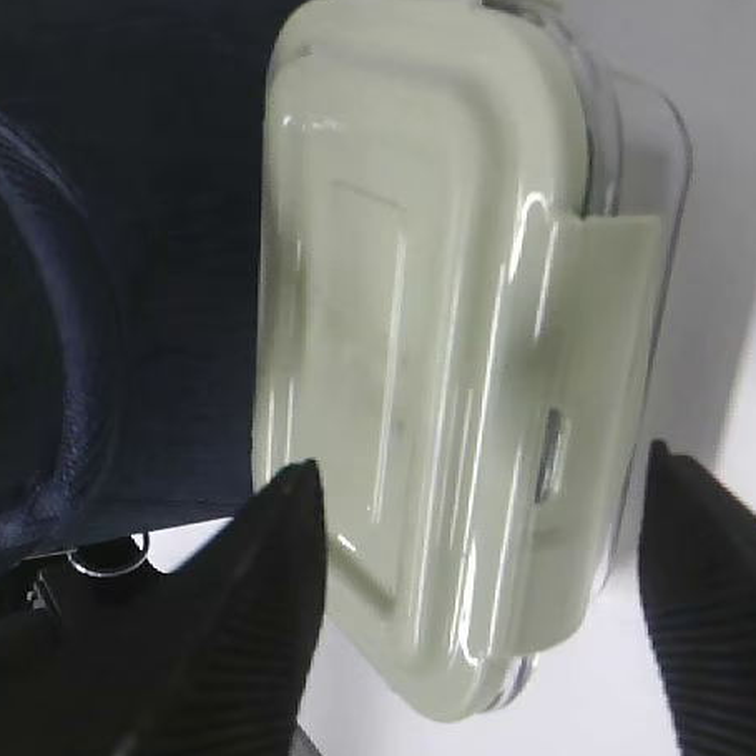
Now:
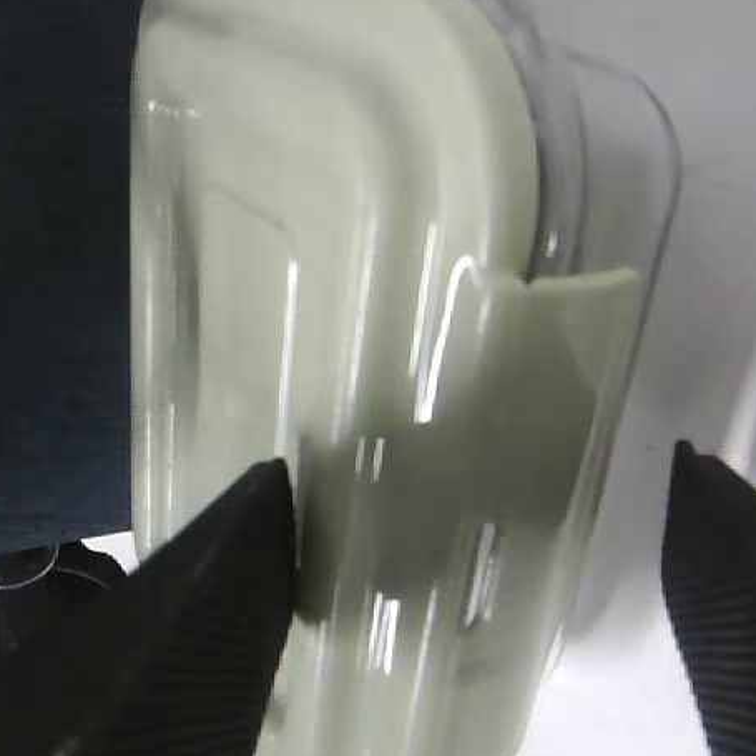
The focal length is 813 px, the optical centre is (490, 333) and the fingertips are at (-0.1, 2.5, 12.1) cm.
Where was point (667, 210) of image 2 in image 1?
[682, 188]
